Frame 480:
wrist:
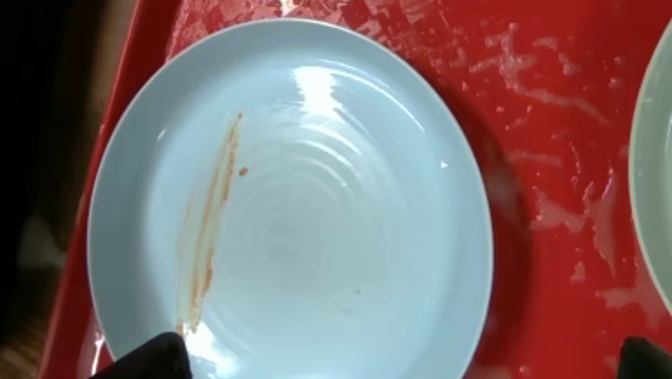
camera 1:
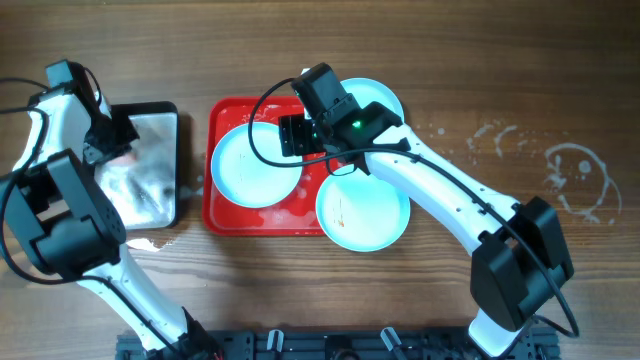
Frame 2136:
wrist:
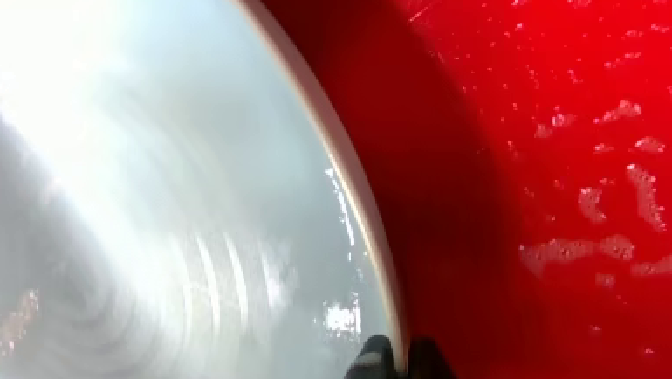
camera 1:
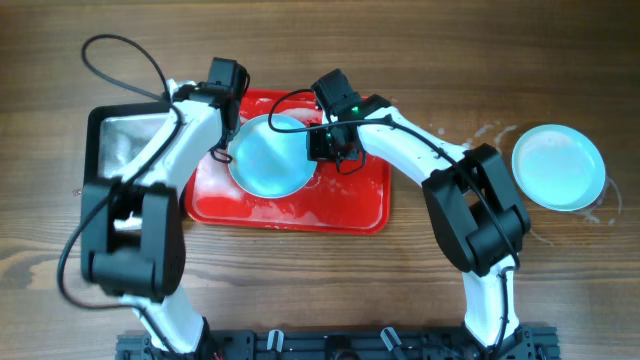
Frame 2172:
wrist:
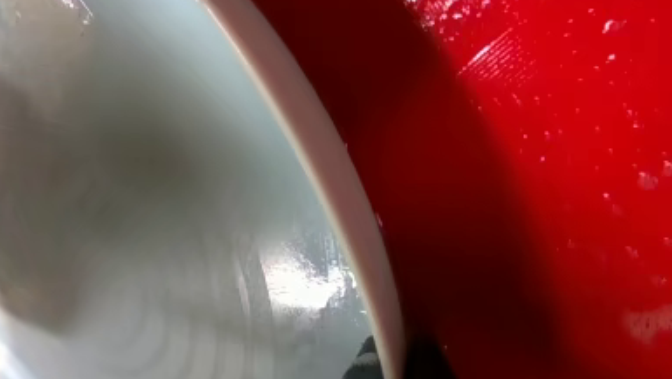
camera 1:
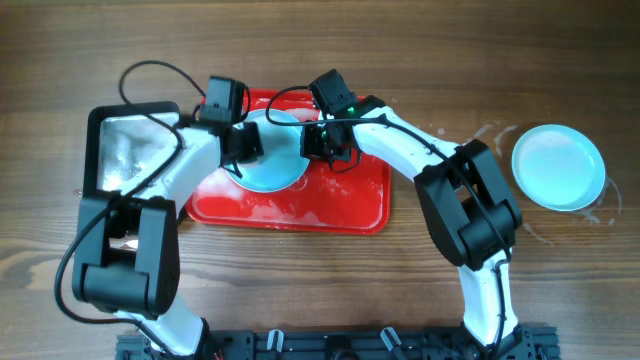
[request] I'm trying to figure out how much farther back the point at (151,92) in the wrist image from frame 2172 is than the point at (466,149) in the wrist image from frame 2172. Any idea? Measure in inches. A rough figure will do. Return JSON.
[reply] {"answer_in": 1}
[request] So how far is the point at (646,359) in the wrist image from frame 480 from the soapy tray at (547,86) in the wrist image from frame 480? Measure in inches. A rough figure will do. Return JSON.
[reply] {"answer_in": 6}
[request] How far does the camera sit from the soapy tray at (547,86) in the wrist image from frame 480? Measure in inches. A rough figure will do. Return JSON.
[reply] {"answer_in": 8}
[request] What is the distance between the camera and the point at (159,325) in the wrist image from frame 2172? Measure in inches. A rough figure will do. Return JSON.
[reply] {"answer_in": 5}
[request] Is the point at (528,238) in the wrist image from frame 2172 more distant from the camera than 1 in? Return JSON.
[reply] {"answer": true}
